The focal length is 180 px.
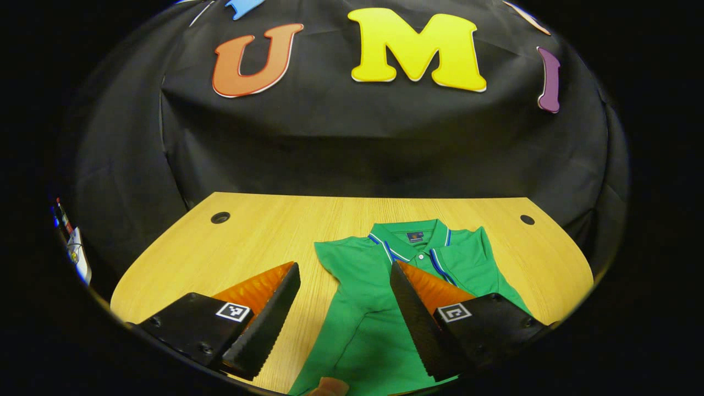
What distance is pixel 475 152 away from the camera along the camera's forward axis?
383 mm

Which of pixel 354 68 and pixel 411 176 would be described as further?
pixel 411 176

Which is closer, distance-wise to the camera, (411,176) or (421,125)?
(421,125)

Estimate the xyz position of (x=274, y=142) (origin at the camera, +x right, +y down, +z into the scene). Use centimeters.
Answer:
(-19.7, -16.8, 39.4)

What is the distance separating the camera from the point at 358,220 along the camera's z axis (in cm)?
37.9

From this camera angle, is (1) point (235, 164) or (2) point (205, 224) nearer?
(2) point (205, 224)

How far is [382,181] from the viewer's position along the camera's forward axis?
17.14 inches

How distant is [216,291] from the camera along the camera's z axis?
0.626 ft

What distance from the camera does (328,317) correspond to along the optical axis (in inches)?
6.99

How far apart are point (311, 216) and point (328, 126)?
24.0 centimetres

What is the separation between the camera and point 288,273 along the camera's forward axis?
0.380 feet

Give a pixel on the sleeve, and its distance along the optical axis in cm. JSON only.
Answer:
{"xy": [346, 258], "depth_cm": 27.4}

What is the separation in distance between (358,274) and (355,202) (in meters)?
0.243

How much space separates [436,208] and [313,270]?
0.332m

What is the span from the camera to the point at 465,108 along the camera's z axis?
313 mm

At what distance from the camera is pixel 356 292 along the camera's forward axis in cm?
21.1

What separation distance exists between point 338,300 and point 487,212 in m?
0.444

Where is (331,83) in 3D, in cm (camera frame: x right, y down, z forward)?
(-4.5, -30.3, 31.6)
